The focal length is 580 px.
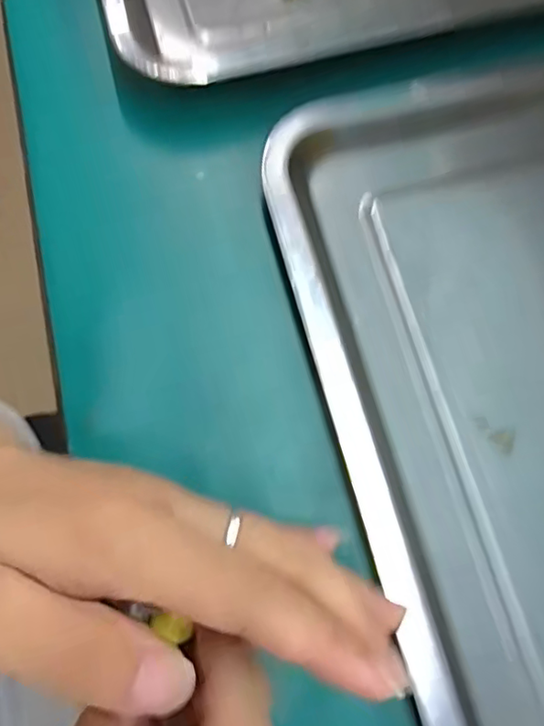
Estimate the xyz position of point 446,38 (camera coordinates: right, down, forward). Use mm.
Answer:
(90, -171, 293)

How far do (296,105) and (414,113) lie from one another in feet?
0.205

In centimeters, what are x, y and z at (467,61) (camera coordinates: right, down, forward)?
(10.1, -16.1, 29.8)

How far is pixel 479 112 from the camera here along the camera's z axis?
304 millimetres

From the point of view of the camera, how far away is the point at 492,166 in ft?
1.016

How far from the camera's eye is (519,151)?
1.020 ft

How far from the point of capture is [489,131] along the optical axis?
306mm

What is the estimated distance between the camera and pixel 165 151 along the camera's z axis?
1.065 feet

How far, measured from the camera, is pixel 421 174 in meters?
0.303

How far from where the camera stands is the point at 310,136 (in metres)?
0.288

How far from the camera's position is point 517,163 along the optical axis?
12.28 inches

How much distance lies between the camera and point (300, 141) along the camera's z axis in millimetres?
287

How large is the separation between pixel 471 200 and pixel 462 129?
0.038 m

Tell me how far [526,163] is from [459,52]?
68 millimetres

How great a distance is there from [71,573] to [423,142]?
10.28 inches

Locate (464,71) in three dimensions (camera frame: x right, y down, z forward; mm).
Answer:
(99, -156, 298)
